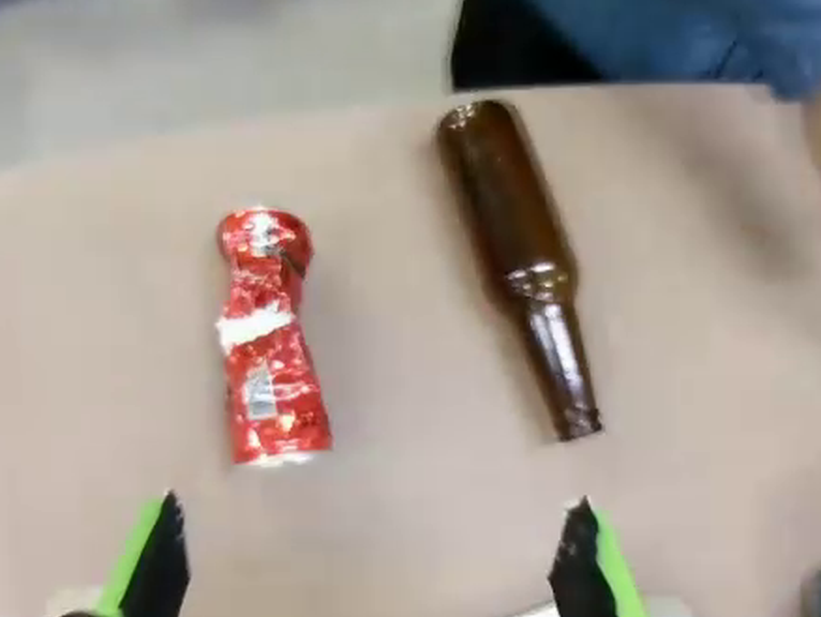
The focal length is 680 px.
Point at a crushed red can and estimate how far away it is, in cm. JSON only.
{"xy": [276, 406], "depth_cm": 32.6}
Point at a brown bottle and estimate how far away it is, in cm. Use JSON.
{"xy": [484, 143], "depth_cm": 35.7}
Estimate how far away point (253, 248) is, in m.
0.34
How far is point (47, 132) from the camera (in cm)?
131.7
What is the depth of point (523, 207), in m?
0.35
